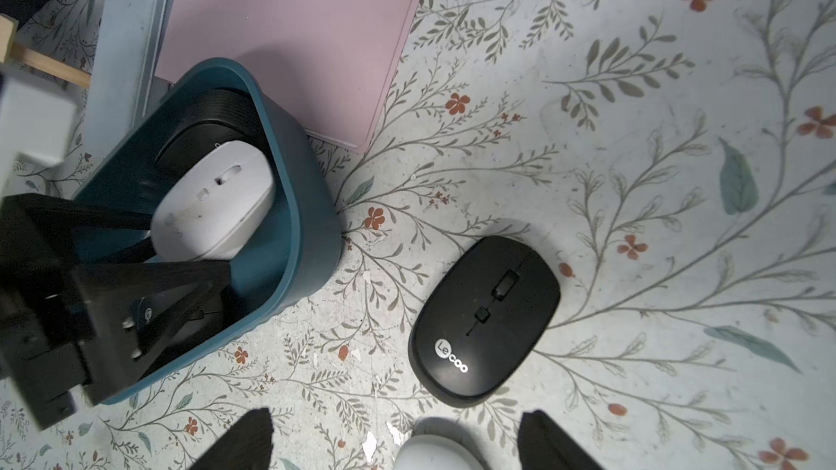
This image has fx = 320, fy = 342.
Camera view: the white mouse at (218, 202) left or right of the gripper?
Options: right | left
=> left
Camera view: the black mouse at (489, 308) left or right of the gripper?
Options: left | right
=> right
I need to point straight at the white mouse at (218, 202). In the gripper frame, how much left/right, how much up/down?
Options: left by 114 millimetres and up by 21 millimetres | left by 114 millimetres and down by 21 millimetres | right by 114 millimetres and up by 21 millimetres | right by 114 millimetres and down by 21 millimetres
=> left by 114 millimetres and up by 21 millimetres
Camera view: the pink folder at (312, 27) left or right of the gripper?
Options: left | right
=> left
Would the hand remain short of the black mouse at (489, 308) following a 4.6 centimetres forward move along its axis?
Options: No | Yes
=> Yes
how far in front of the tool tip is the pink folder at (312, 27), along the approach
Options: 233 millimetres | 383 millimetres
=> 233 millimetres
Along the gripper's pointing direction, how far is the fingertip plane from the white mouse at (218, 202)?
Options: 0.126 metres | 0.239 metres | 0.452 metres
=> 0.126 metres
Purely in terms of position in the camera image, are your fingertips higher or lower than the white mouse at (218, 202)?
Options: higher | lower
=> lower
